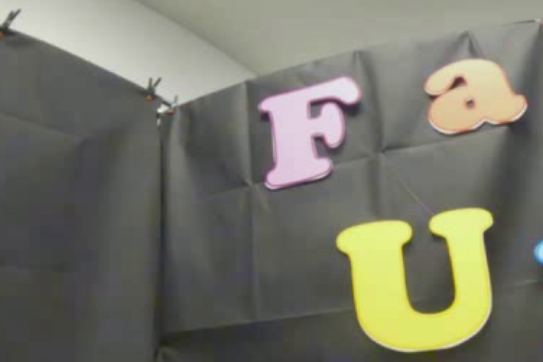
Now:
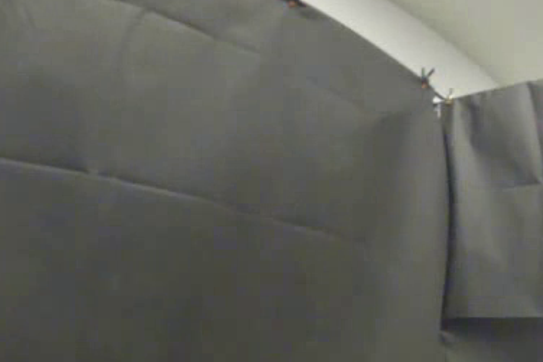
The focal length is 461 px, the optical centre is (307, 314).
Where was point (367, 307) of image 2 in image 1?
[67, 336]
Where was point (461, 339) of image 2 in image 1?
[182, 354]
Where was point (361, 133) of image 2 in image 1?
[56, 158]
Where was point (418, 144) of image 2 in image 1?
[131, 161]
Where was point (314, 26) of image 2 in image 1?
[19, 55]
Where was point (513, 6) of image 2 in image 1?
[278, 5]
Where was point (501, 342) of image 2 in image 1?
[220, 352]
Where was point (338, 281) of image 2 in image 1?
[30, 314]
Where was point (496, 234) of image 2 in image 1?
[204, 242]
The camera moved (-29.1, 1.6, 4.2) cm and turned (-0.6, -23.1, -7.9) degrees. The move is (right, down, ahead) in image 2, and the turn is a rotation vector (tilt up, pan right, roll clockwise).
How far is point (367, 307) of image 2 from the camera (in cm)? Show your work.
In image 1: (67, 336)
Lens distortion: too large to triangulate
Depth by eye ≈ 112.7 cm
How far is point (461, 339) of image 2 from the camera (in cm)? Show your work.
In image 1: (182, 354)
Lens distortion: too large to triangulate
Depth by eye ≈ 128.5 cm
